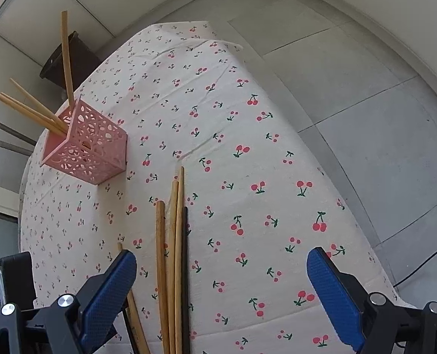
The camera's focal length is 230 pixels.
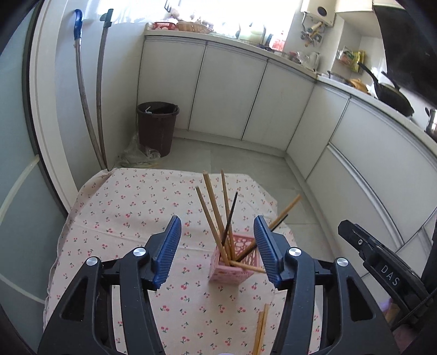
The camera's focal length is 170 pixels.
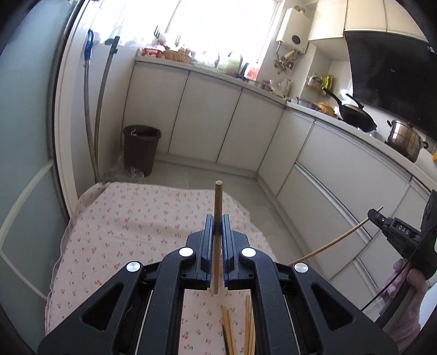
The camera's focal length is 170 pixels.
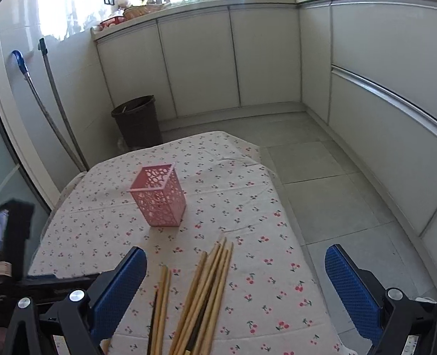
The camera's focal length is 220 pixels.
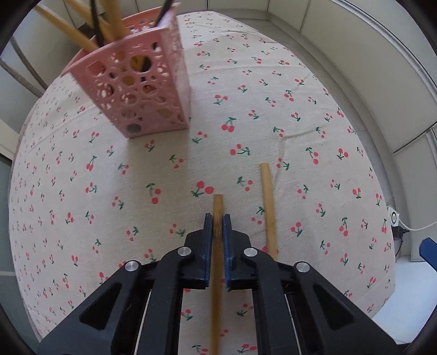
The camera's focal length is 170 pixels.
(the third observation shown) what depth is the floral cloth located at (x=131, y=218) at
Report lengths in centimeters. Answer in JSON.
{"answer_cm": 43.7}
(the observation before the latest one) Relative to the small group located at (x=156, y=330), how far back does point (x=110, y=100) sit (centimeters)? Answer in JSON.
{"answer_cm": 97.7}
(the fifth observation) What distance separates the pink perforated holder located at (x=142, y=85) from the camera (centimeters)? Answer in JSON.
{"answer_cm": 9.2}
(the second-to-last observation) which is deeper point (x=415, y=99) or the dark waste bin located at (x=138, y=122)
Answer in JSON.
{"answer": "dark waste bin located at (x=138, y=122)"}
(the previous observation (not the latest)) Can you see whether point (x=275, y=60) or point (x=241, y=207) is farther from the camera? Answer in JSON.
{"answer": "point (x=275, y=60)"}
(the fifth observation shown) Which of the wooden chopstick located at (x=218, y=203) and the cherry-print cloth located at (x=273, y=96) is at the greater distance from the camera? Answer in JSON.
{"answer": "cherry-print cloth"}
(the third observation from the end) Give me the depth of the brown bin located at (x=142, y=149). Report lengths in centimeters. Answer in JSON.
{"answer_cm": 92.4}
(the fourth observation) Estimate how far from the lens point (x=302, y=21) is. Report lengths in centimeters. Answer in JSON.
{"answer_cm": 94.0}
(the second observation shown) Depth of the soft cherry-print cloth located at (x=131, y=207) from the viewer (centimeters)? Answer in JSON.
{"answer_cm": 39.0}
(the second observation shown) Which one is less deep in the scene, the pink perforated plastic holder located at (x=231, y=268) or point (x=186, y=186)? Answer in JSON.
{"answer": "pink perforated plastic holder located at (x=231, y=268)"}
